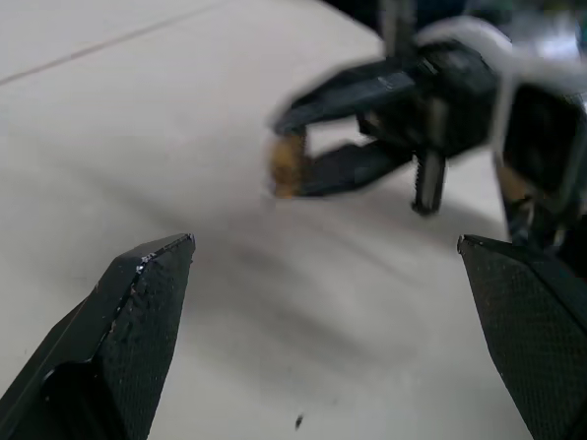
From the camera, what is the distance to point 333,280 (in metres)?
0.226

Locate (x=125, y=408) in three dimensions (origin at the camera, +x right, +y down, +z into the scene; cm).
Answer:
(-2.8, 3.1, 6.3)

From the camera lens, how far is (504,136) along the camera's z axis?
149mm

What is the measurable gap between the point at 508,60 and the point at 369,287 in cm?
13.8

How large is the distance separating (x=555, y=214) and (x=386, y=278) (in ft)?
0.378

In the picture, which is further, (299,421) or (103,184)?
(103,184)

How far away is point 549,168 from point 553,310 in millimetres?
89

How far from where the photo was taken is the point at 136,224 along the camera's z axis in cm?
19.5

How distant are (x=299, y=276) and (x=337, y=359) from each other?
0.049 meters

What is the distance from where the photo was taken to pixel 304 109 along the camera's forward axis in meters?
0.147

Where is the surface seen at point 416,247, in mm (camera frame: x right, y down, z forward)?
(86, 19, 273)

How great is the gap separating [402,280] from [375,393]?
0.081m

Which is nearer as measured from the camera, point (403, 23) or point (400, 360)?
point (403, 23)

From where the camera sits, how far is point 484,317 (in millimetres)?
90

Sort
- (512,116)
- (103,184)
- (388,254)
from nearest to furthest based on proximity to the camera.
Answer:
(512,116), (103,184), (388,254)

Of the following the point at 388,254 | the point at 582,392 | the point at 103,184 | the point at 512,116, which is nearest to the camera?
the point at 582,392

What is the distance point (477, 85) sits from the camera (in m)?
0.152

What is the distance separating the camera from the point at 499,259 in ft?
0.277

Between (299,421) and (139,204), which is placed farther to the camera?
(139,204)

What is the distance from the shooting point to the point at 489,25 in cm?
16.4

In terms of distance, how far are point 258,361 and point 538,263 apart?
12.9 centimetres

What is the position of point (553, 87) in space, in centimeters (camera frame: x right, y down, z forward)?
(9.0, -4.6, 13.3)

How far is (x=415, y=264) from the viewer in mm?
262
